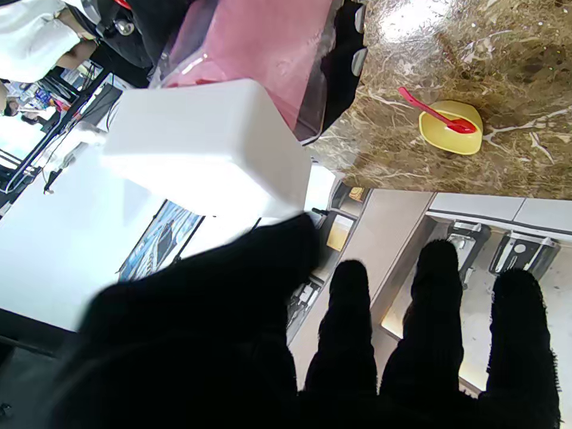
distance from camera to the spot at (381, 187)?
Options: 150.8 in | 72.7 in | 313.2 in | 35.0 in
35.0 in
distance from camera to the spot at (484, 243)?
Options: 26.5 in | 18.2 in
26.5 in
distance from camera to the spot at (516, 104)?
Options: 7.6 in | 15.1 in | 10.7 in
15.1 in
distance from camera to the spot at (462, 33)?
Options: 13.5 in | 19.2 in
13.5 in
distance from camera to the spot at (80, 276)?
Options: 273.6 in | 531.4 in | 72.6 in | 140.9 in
140.9 in
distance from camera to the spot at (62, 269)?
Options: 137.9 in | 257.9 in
137.9 in
